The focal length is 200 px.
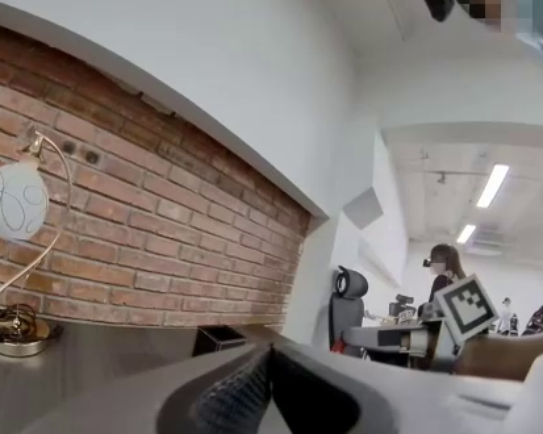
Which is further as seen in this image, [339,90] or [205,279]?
[339,90]

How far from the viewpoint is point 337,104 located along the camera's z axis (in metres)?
1.230

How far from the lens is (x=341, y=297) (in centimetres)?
90.5

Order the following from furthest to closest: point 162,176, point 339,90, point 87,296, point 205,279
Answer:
1. point 339,90
2. point 205,279
3. point 162,176
4. point 87,296

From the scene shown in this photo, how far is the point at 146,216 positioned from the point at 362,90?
1800 millimetres

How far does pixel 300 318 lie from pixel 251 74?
3.772 ft

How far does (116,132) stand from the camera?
0.460 m

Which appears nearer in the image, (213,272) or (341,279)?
(213,272)

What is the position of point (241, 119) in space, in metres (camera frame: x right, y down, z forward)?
(-0.097, -0.327, 0.633)

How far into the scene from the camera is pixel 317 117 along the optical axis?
3.366ft

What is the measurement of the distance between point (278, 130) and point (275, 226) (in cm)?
43.8

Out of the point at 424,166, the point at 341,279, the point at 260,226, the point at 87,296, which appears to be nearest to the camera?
the point at 87,296

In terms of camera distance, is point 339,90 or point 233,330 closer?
point 233,330

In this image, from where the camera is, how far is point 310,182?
0.962 m

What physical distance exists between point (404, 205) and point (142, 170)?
462.8cm

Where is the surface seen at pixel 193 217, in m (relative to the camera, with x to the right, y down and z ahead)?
(-0.265, -0.002, 0.653)

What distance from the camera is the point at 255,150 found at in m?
0.682

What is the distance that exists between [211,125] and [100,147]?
1.071 feet

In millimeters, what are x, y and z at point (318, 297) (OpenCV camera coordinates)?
(256, 424, 978)

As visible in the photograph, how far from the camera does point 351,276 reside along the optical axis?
0.946 metres

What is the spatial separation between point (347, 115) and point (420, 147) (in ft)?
5.953

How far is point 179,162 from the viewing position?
0.612m

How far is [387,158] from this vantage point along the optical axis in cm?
138.0
